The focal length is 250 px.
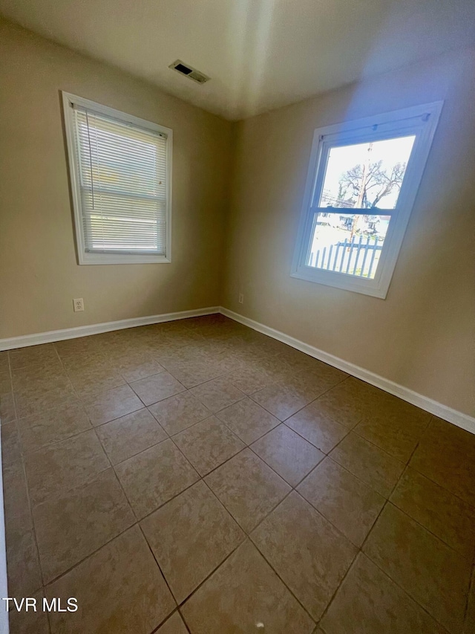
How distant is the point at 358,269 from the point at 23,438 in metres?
2.68

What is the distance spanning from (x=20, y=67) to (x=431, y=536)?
3.81 m

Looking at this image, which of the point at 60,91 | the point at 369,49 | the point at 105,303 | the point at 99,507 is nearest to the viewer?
the point at 99,507

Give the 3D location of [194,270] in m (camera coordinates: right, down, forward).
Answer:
(-0.57, -0.61, 3.33)

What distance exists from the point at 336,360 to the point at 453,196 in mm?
1541

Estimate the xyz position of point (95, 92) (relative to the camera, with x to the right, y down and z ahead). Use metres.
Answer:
(-1.22, -1.92, 2.15)

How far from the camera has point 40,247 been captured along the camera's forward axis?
2217 mm

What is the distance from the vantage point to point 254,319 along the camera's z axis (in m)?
3.26

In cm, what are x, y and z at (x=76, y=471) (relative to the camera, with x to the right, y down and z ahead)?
(-81, 77, 126)

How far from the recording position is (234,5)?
146 centimetres

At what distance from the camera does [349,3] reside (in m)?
1.37

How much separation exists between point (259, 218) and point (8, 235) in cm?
238

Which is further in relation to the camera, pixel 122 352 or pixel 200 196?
pixel 200 196

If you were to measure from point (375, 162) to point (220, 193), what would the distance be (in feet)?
5.99

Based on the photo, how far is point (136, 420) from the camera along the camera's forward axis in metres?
1.62

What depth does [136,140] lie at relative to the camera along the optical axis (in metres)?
2.47

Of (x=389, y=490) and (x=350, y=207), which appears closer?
(x=389, y=490)

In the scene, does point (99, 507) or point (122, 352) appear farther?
point (122, 352)

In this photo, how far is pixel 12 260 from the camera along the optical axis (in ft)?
6.97

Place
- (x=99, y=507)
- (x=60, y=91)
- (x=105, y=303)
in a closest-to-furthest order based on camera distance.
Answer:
(x=99, y=507), (x=60, y=91), (x=105, y=303)

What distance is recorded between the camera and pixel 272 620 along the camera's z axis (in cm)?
83

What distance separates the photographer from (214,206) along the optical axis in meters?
3.25

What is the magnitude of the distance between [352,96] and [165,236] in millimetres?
2168
